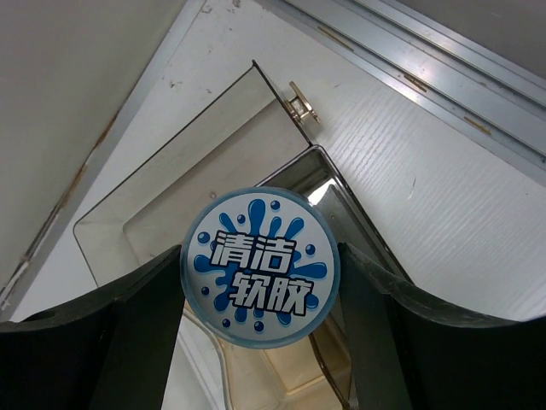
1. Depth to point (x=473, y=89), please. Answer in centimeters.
26.1 cm
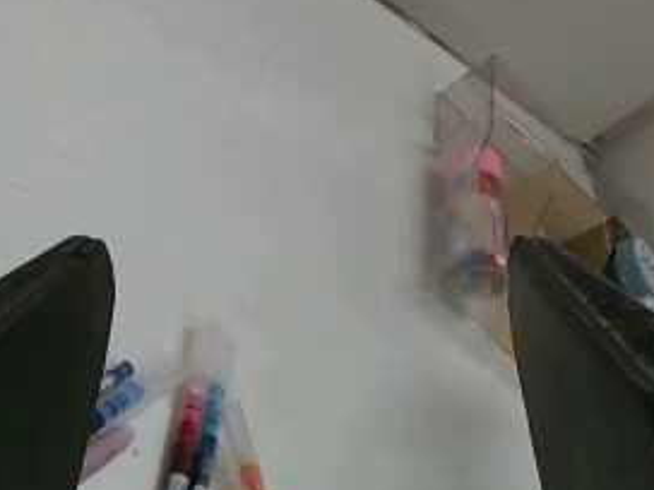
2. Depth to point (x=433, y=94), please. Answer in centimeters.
79.5 cm
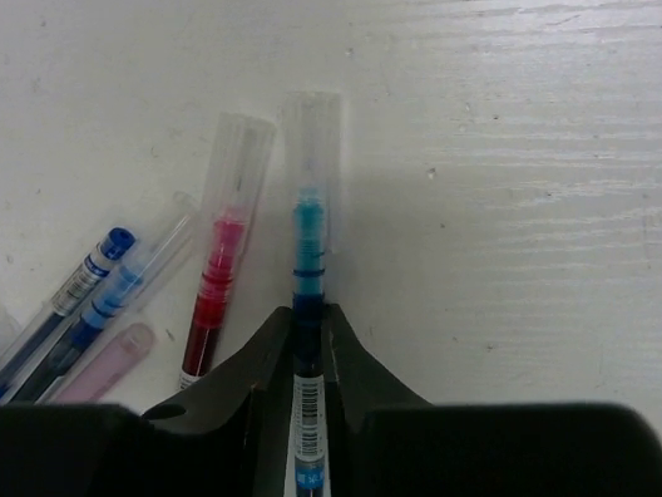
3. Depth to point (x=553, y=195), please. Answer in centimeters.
12.9 cm
